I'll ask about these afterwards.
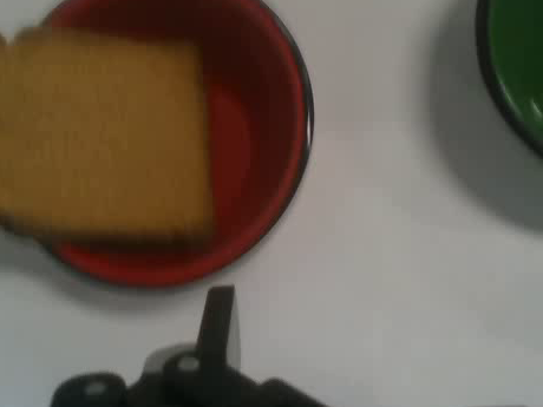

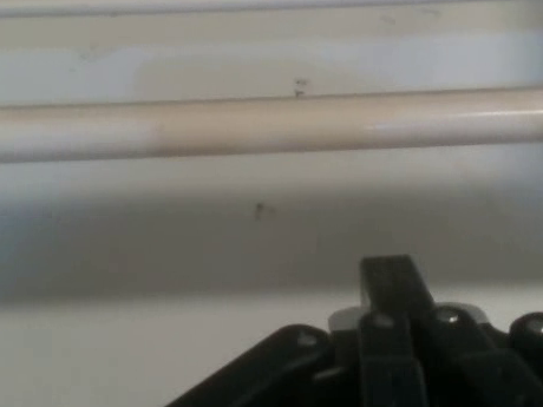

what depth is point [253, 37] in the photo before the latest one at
35.8 cm
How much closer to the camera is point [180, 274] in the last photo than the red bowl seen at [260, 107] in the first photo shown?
5.1 cm
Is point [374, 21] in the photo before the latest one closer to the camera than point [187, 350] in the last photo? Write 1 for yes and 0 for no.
0
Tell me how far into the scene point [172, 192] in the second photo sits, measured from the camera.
34.6 cm
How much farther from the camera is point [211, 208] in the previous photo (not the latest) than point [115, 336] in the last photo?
5.4 cm
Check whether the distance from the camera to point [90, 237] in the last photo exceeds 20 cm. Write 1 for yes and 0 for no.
1
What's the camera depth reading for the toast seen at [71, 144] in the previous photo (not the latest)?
34.7 cm
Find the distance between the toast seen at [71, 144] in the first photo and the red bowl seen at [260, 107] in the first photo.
10.0 cm
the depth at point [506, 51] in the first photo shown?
34.1 cm
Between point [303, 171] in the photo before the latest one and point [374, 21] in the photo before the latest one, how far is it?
9.5 cm
